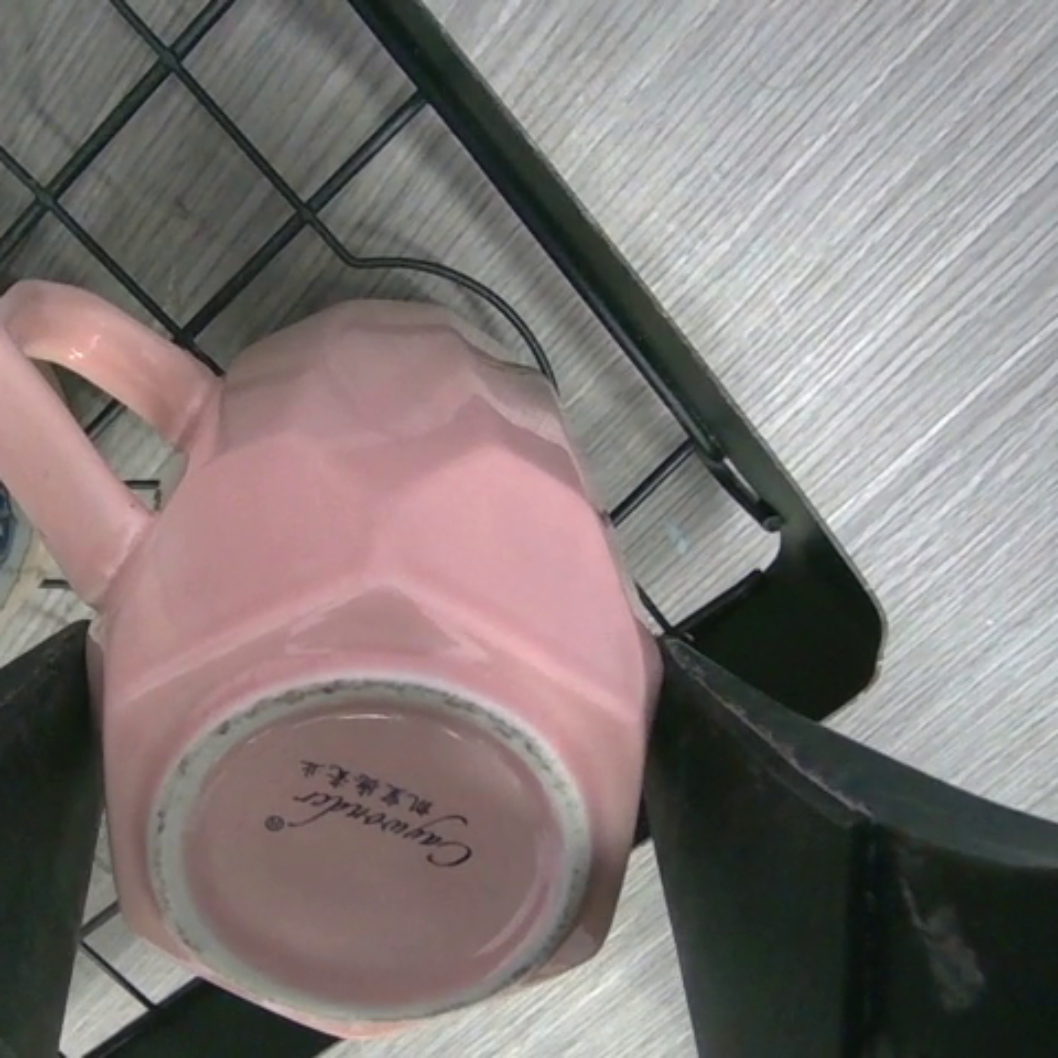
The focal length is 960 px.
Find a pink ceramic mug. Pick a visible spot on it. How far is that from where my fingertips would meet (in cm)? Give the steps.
Where the fingertips would meet: pixel (379, 656), depth ≈ 14.9 cm
Pink ceramic mug: pixel (373, 651), depth ≈ 9.9 cm
Forward = object depth - fingertip depth = 9.9 - 14.9 = -5.0 cm
Right of the fingertips ≈ 0.0 cm
Down from the fingertips ≈ -0.7 cm
Total distance = √(forward² + right² + down²) = √((-5.0)² + 0.0² + (-0.7)²) = 5.0 cm
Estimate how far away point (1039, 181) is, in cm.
20.3
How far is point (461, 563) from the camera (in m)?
0.108
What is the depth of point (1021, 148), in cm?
20.0
